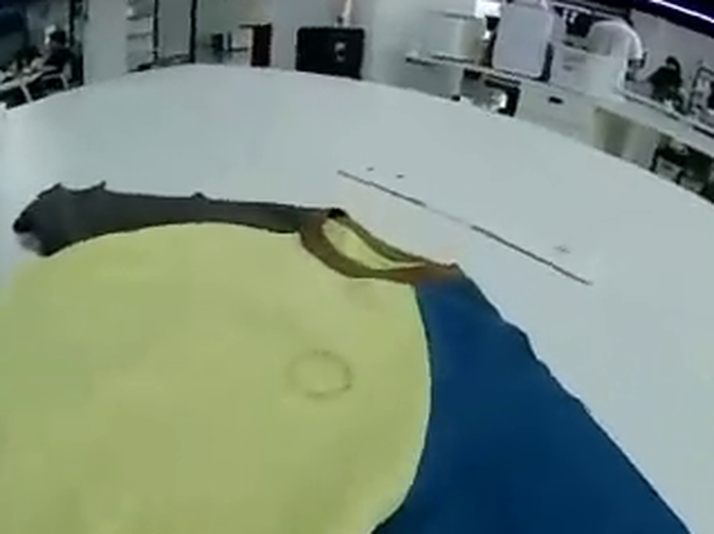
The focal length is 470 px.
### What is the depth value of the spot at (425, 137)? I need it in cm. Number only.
71.7

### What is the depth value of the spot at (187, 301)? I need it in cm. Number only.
28.8

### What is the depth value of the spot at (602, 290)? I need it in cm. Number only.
35.6

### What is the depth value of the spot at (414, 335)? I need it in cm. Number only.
27.0

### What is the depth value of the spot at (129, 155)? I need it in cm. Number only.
60.2

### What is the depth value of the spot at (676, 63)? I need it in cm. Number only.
484.5

